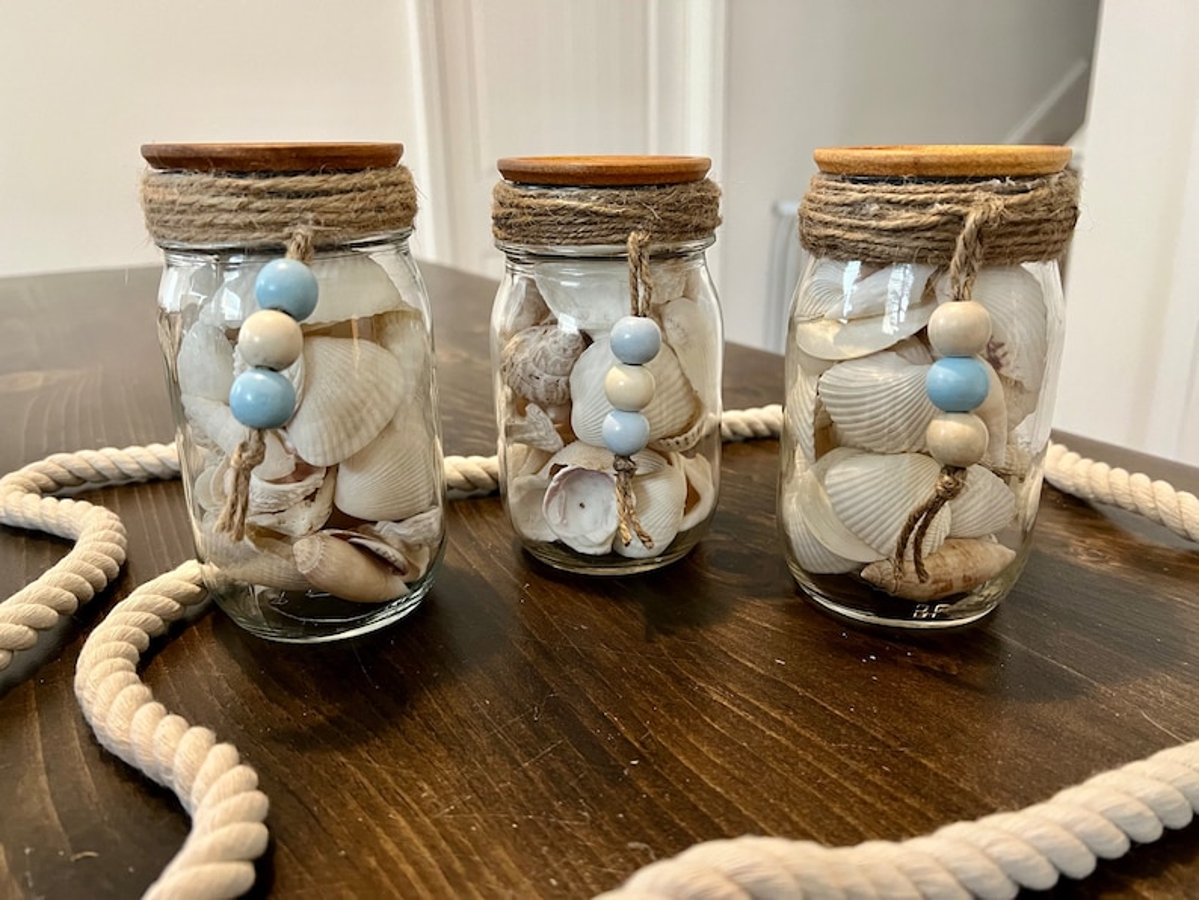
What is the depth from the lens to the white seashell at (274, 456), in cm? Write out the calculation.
Edges: (273, 430), (273, 481)
Physical size across the line of sight ≈ 2.1 cm
Size in pixels = 481 − 430 = 51 px
Focal length ≈ 950 px
Depth = focal length × physical size / size in pixels = 950 × 2.1 / 51 = 39.1 cm
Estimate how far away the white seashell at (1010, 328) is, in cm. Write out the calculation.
Edges: (999, 267), (1029, 390)
Physical size across the line of sight ≈ 5.2 cm
Size in pixels = √((1029 − 999)² + (390 − 267)²) = 127 px
Depth = focal length × physical size / size in pixels = 950 × 5.2 / 127 = 38.9 cm
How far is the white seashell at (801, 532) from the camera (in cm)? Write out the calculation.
Edges: (787, 486), (850, 572)
Physical size across the line of sight ≈ 4.9 cm
Size in pixels = √((850 − 787)² + (572 − 486)²) = 107 px
Depth = focal length × physical size / size in pixels = 950 × 4.9 / 107 = 43.5 cm
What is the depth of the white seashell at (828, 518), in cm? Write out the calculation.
Edges: (837, 449), (859, 564)
Physical size across the line of sight ≈ 5.2 cm
Size in pixels = √((859 − 837)² + (564 − 449)²) = 117 px
Depth = focal length × physical size / size in pixels = 950 × 5.2 / 117 = 42.2 cm
